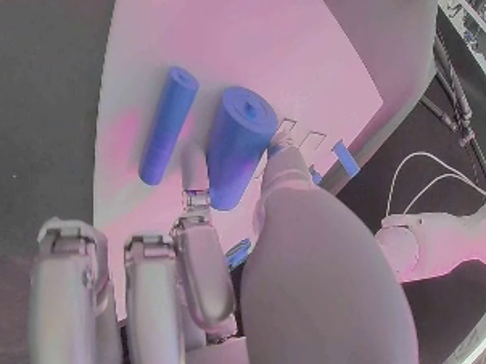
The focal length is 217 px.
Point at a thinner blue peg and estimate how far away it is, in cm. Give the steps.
Position in the image: (166, 124)
Edges: (148, 184), (186, 71)
Apparent span = √((186 - 148)² + (184 - 71)²) = 119 px
Real span ≈ 4.9 cm
Distance = focal length × real span / apparent span = 217 × 4.9 / 119 = 8.9 cm
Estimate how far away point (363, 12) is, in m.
0.122
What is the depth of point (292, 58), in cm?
12.1
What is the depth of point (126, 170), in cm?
11.1
